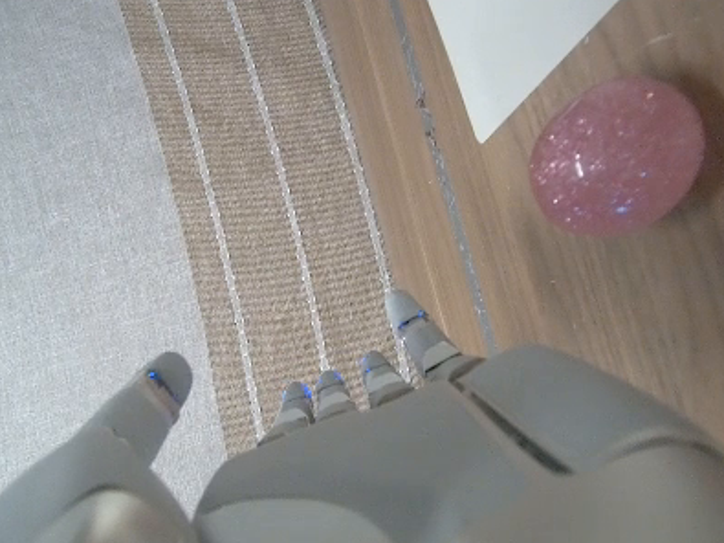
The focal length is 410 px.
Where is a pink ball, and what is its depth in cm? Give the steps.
Location: (618, 153)
Edges: (574, 104), (663, 215)
Span in the image = √((663 − 574)² + (215 − 104)²) = 142 px
Actual span ≈ 3.7 cm
Depth = focal length × actual span ÷ span in the image = 410 × 3.7 ÷ 142 = 10.7 cm
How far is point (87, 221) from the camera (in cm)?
61.0
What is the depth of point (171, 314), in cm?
59.6
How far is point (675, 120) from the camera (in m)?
0.107
